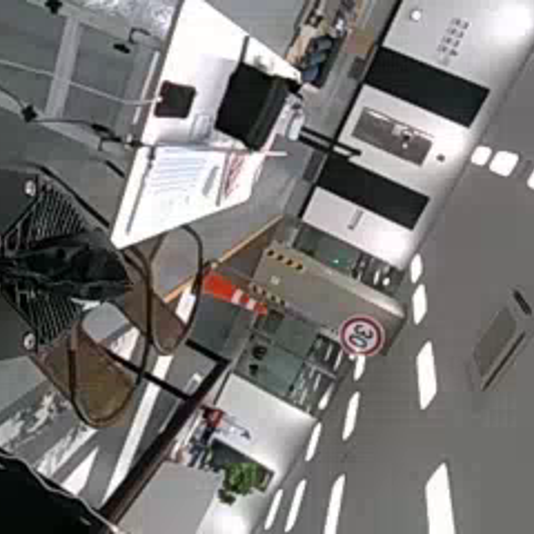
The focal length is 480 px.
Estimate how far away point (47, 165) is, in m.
1.961
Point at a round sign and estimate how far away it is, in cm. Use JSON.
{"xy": [363, 330], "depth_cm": 526.3}
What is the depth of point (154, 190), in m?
1.225
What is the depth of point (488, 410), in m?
3.572
